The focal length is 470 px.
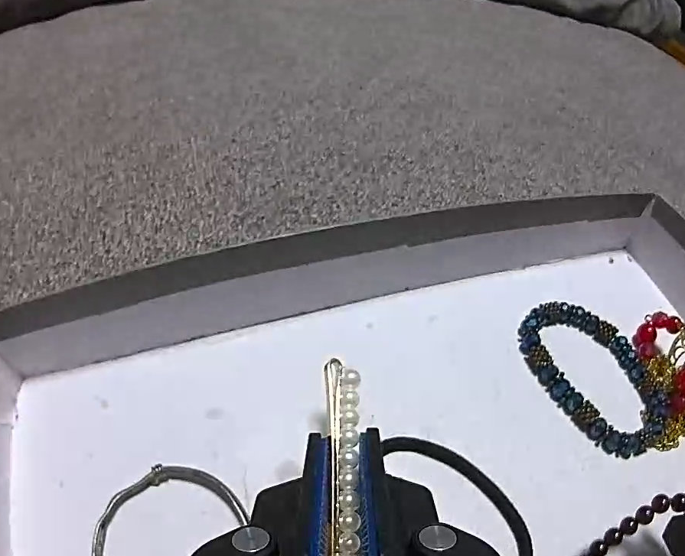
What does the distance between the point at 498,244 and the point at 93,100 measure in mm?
295

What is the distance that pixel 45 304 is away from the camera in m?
0.130

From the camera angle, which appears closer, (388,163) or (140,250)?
(140,250)

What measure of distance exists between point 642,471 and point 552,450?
38 mm

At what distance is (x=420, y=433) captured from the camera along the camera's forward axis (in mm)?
140

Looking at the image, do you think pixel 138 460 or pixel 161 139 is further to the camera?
pixel 161 139

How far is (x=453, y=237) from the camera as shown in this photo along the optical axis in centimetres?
17.1

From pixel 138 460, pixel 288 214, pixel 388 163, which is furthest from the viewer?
pixel 388 163

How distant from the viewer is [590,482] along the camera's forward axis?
12.9cm

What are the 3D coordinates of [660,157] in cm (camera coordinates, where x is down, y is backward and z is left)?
(-10.7, -31.6, -25.9)

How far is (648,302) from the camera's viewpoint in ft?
0.620

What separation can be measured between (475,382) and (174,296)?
0.105 meters

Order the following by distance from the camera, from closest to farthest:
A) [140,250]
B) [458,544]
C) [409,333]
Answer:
1. [458,544]
2. [409,333]
3. [140,250]

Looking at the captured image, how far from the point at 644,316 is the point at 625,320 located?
13 mm

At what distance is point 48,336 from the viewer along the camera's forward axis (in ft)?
0.447

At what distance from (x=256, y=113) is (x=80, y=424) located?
215 millimetres

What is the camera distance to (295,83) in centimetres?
32.1

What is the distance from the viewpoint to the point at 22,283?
0.174 metres

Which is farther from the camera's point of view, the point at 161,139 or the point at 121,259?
the point at 161,139

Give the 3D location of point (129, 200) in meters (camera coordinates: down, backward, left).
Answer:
(-0.040, -0.216, 0.105)

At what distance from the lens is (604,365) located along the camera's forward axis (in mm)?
163

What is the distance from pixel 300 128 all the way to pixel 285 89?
0.203 ft

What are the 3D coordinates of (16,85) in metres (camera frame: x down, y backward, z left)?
(-0.185, -0.328, 0.293)
